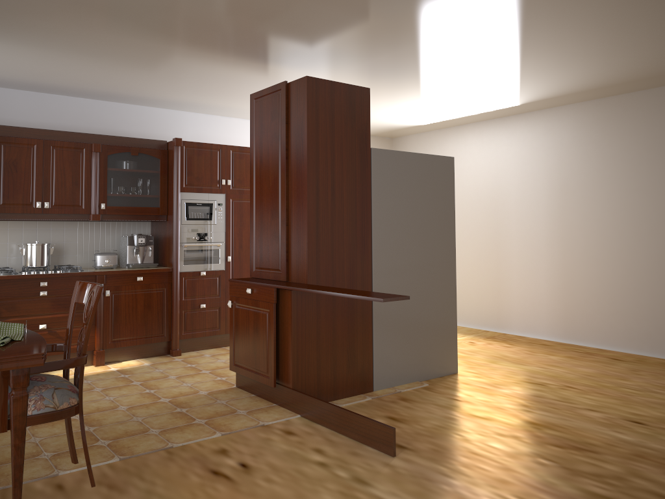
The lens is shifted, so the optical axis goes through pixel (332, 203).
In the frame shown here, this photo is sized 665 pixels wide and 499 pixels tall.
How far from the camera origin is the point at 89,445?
10.1 feet

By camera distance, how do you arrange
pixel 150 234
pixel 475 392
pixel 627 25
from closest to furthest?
pixel 627 25 → pixel 475 392 → pixel 150 234

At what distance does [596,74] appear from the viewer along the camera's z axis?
189 inches

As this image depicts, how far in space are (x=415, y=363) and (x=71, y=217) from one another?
317 cm

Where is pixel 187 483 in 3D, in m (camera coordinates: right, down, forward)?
(-0.67, 1.28, 2.63)

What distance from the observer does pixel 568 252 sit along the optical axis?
5910 millimetres

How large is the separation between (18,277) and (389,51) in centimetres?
341

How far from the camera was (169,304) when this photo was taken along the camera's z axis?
5373mm

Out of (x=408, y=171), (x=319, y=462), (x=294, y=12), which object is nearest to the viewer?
(x=319, y=462)

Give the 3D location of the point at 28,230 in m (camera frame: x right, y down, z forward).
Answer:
(-2.75, 0.24, 5.20)

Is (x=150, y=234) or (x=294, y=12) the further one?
(x=150, y=234)

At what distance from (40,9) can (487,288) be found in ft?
17.4

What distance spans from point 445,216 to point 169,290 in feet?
8.68

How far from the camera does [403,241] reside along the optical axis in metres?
4.34

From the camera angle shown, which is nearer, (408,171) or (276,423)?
(276,423)

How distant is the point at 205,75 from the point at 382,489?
345 cm

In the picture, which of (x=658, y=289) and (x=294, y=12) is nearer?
(x=294, y=12)

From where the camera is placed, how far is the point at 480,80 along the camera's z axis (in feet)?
16.3

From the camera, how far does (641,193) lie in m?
5.35

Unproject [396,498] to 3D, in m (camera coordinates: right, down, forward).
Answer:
(0.28, 1.27, 2.48)

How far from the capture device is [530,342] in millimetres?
5894

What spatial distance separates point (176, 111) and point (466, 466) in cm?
463

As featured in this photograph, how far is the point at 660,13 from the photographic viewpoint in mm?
3462
